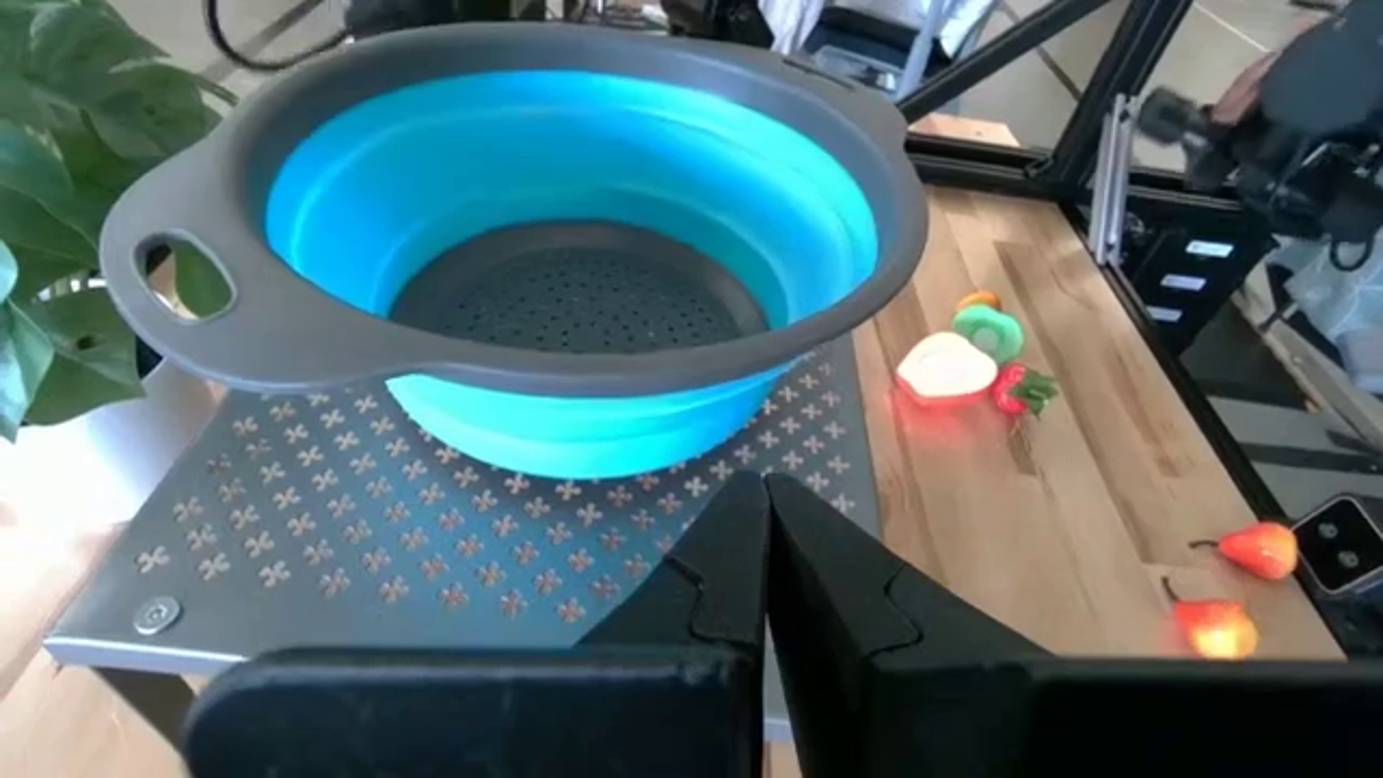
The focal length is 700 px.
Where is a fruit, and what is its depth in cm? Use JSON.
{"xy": [1025, 390], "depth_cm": 48.9}
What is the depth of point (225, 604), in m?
0.192
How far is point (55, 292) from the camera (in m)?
0.228
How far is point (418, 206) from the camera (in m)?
0.265
